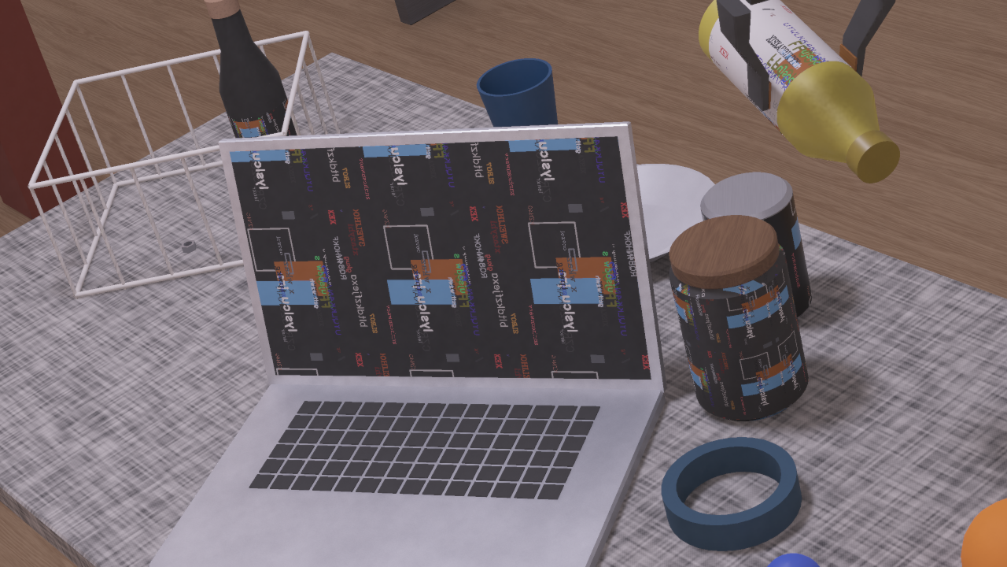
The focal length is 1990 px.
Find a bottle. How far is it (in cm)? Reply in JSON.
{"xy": [806, 90], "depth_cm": 123.1}
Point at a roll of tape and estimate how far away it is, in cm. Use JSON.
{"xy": [739, 524], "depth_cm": 138.5}
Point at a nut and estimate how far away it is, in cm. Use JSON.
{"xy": [189, 246], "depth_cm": 194.7}
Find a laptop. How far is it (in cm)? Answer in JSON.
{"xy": [436, 350], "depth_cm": 162.1}
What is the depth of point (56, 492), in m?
1.658
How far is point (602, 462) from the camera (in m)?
1.498
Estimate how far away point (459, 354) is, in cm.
161.4
